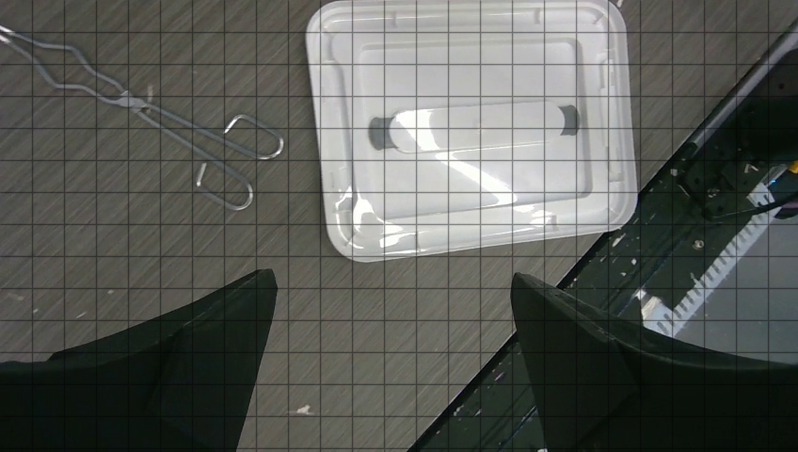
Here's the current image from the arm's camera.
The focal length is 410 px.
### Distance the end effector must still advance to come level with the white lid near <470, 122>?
Approx. 0.230 meters.

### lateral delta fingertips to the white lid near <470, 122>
Right by 0.070 meters.

